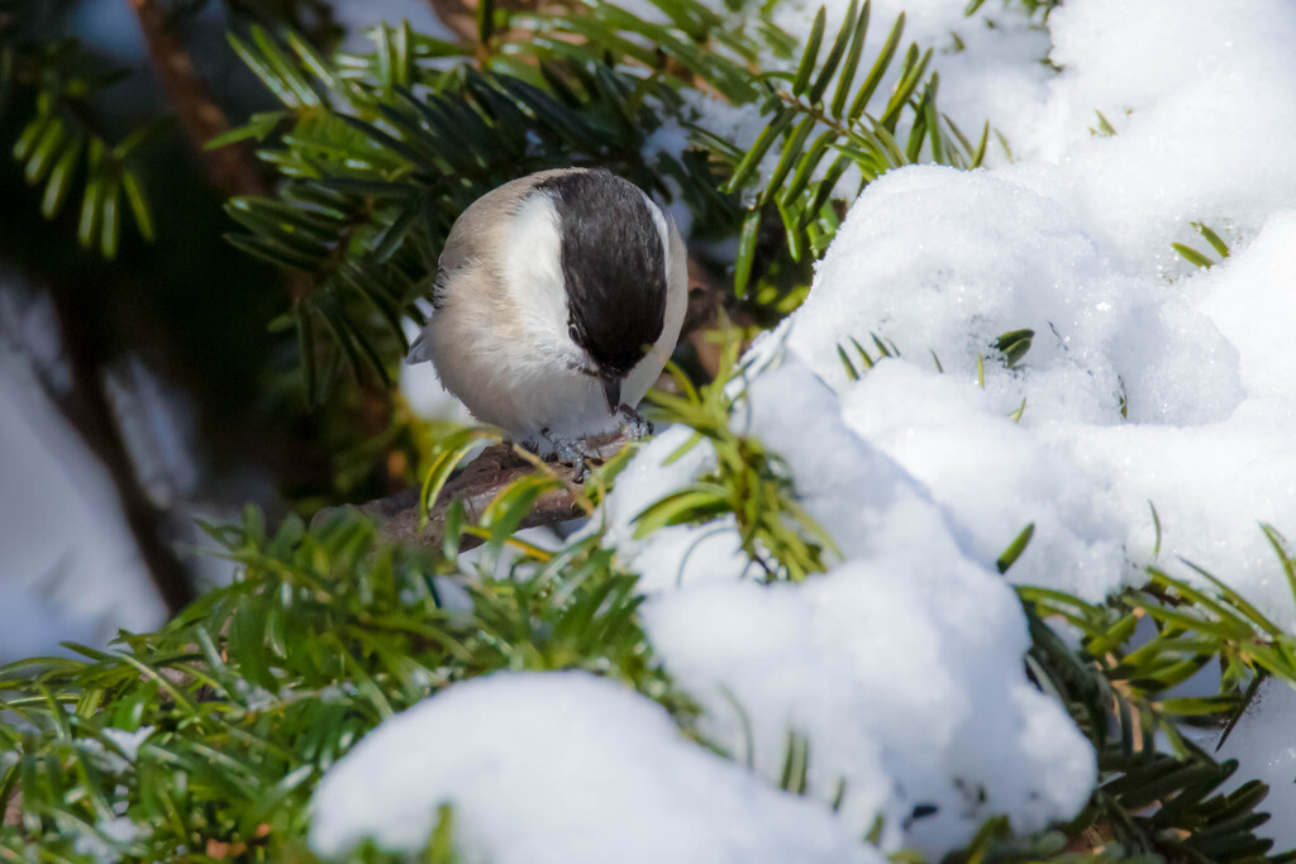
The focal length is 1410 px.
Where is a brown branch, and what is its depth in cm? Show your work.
Location: (481, 496)
Opposite edges: (315, 520), (624, 444)
Size in the image = sqrt((624 - 315)^2 + (520 - 444)^2) = 318 px
Actual size: about 6.1 cm
Depth = focal length * actual size / size in the image = 1410 * 6.1 / 318 = 27.0 cm
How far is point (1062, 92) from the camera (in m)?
0.258
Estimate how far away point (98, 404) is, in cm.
37.8
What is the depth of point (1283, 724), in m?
0.196
